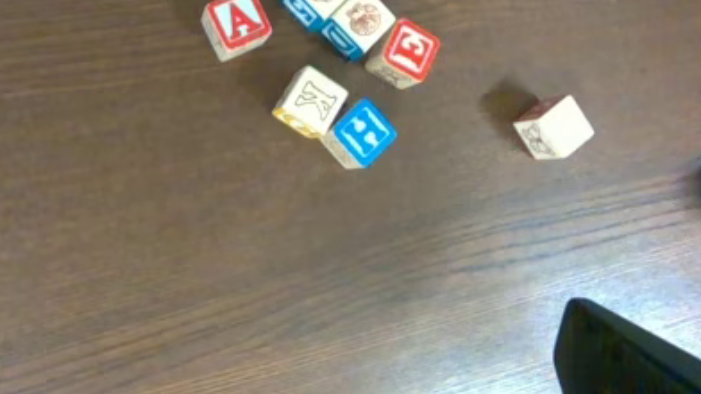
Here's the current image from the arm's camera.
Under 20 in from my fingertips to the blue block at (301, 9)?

yes

